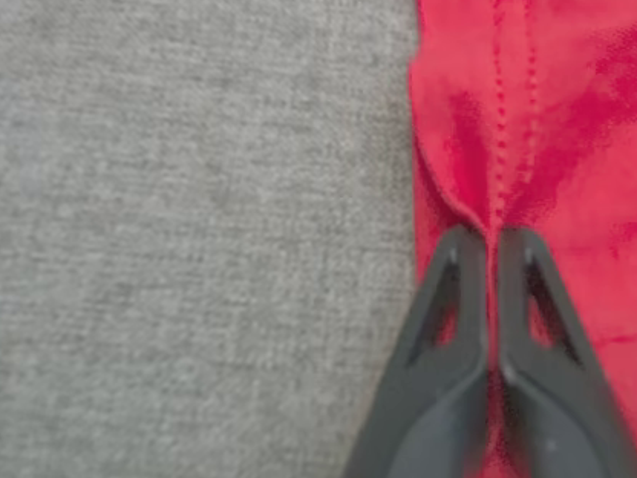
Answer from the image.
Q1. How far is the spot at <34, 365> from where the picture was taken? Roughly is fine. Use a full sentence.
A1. The distance from the camera to the spot at <34, 365> is 10 cm.

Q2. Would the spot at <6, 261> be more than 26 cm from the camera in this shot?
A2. No

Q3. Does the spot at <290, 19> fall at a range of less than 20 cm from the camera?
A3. Yes

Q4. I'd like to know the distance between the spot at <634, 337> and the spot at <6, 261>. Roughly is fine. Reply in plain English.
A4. Straight-line distance, the spot at <634, 337> to the spot at <6, 261>: 9 cm.

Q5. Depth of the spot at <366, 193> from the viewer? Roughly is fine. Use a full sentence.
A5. The z-distance from the camera to the spot at <366, 193> is 11 cm.

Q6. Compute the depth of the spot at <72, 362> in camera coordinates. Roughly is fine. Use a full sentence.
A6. The depth of the spot at <72, 362> is 10 cm.

